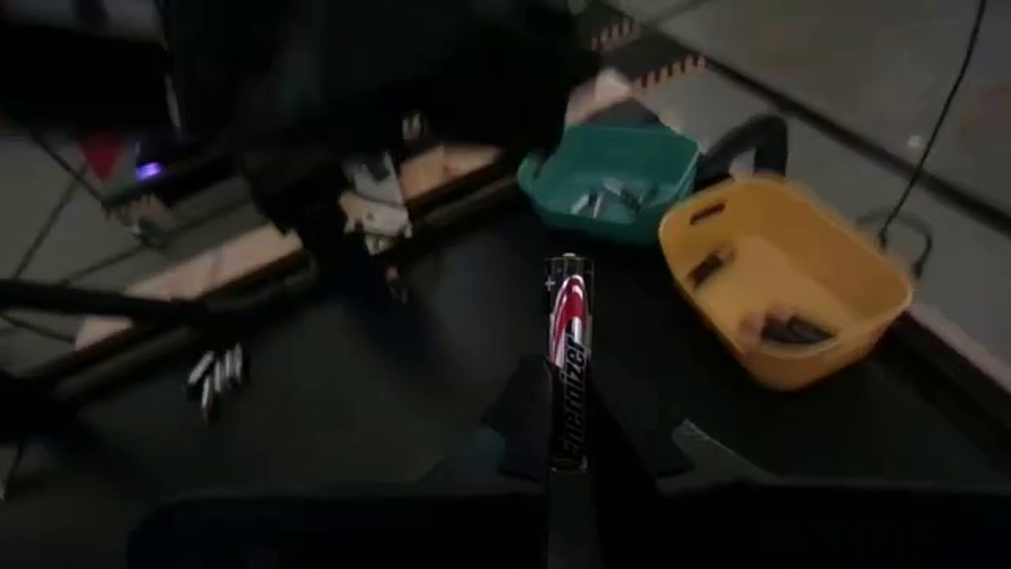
Q: Hooking the yellow bowl at [782, 277] and towing it rightward across the picture would take it which way, toward the centre or away from the centre?
(A) away from the centre (B) toward the centre
A: A
Q: To push the yellow bowl at [782, 277] aside, should the gripper travel along the left or right part of the frame?
(A) left (B) right
A: B
